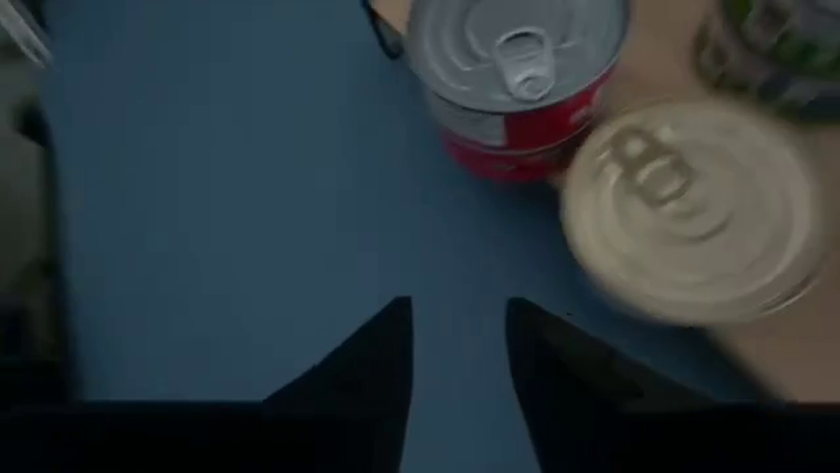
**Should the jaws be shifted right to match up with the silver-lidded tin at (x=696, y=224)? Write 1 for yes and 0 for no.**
1

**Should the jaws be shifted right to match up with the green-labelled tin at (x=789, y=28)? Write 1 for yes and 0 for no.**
1

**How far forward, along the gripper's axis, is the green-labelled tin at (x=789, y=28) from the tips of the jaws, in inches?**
2.9 inches.

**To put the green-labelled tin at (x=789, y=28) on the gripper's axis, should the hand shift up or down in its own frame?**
Up.

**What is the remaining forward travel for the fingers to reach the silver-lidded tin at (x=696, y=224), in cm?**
4.1 centimeters.

